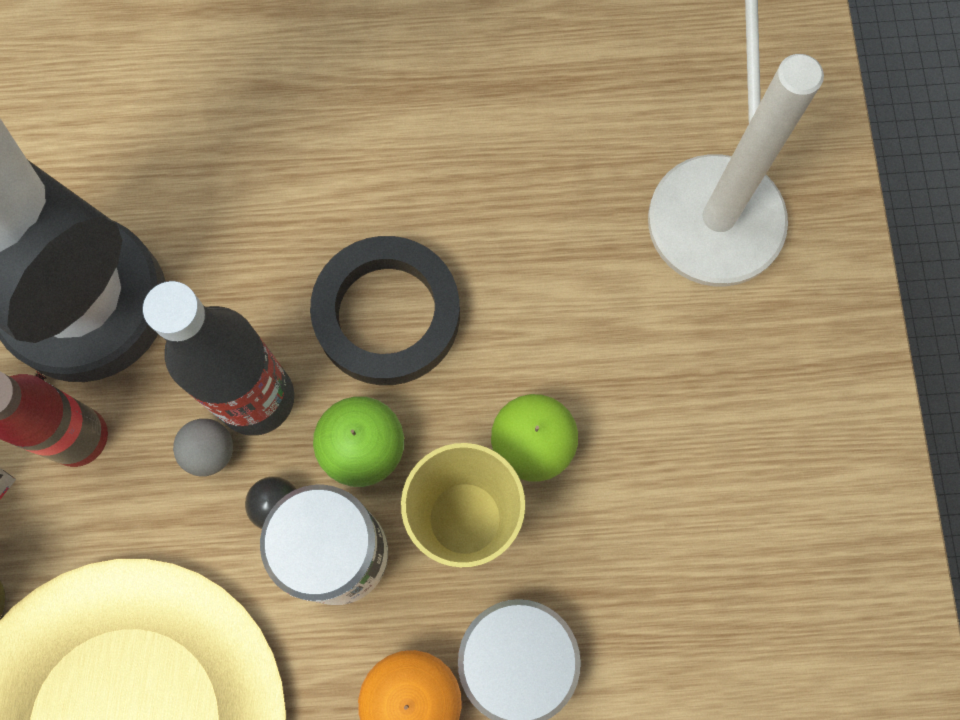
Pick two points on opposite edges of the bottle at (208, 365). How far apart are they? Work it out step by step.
True size ≈ 5.8 cm
Endpoints: (187, 391), (247, 320)
Apparent size = √((247 − 187)² + (391 − 320)²) = 93 px
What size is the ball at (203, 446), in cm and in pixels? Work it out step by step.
True size ≈ 4.2 cm
Endpoints: (182, 468), (223, 426)
Apparent size = √((223 − 182)² + (468 − 426)²) = 59 px
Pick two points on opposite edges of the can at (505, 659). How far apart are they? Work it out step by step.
True size ≈ 8.3 cm
Endpoints: (458, 659), (579, 659)
Apparent size = 579 − 458 = 121 px
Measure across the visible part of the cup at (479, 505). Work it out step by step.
True size ≈ 8.2 cm
Endpoints: (401, 505), (524, 505)
Apparent size = 524 − 401 = 123 px
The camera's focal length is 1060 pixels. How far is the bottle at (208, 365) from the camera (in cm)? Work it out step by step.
Depth = focal length × true size / apparent size = 1060 × 5.8 / 93 = 66.1 cm
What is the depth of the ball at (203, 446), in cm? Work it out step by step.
Depth = focal length × true size / apparent size = 1060 × 4.2 / 59 = 75.5 cm
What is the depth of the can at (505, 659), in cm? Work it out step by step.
Depth = focal length × true size / apparent size = 1060 × 8.3 / 121 = 72.7 cm
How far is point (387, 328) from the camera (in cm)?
82.5
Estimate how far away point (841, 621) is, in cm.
76.9
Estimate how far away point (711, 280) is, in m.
0.82
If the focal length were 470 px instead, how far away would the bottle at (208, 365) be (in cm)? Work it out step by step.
Depth = focal length × true size / apparent size = 470 × 5.8 / 93 = 29.3 cm
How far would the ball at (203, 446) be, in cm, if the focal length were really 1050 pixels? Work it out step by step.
Depth = focal length × true size / apparent size = 1050 × 4.2 / 59 = 74.7 cm
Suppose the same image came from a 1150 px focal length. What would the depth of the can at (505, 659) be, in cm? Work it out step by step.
Depth = focal length × true size / apparent size = 1150 × 8.3 / 121 = 78.9 cm
